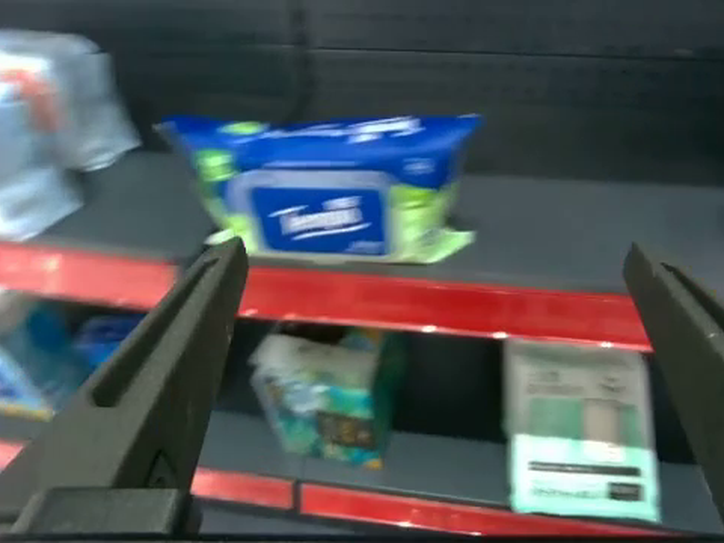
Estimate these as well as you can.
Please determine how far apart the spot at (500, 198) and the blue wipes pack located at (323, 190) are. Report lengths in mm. 175 mm
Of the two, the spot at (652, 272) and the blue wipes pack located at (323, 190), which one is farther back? the blue wipes pack located at (323, 190)
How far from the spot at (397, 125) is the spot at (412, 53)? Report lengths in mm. 285 mm
